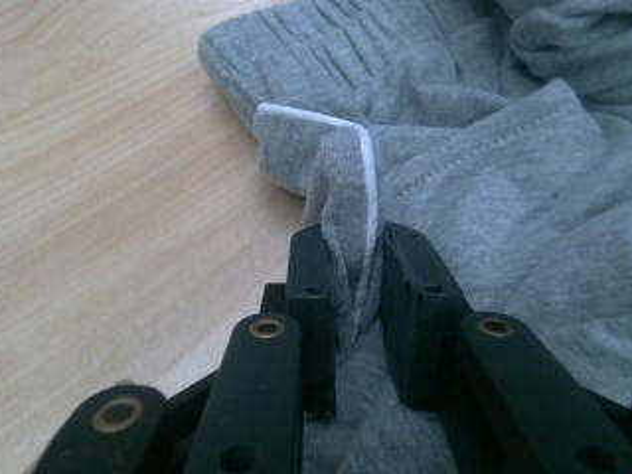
**Question:** Pick the farther one: the spot at pixel 397,295 or the spot at pixel 269,54.
**Answer:** The spot at pixel 269,54.

**Question:** Work out how far the spot at pixel 16,194 is from the camera's viewpoint. Measure in millimetres. Roughly is fine.
**Answer:** 130 millimetres.

**Question:** In terms of distance from the camera, does the spot at pixel 101,97 exceed the spot at pixel 309,401?
**Answer:** Yep.

